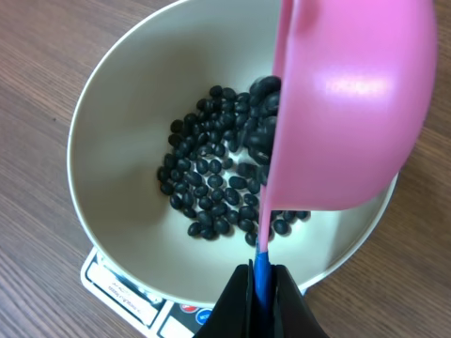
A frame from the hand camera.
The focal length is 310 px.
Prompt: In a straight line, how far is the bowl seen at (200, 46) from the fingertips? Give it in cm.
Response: 16.1 centimeters.

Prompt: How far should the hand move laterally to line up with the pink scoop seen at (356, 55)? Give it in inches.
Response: Right: 0.8 inches.

